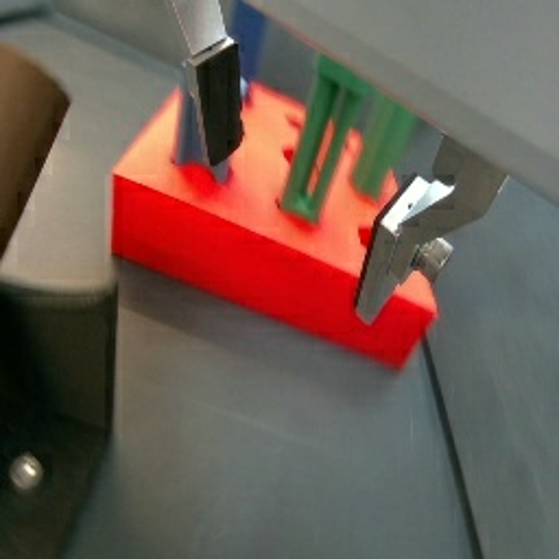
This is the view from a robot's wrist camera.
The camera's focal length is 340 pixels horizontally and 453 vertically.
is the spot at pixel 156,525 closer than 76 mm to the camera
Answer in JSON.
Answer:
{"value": false}
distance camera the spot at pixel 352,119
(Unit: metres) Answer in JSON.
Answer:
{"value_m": 0.216}
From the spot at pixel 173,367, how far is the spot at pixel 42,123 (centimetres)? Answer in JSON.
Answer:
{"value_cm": 11.6}
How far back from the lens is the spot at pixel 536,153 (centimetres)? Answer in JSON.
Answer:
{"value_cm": 5.4}
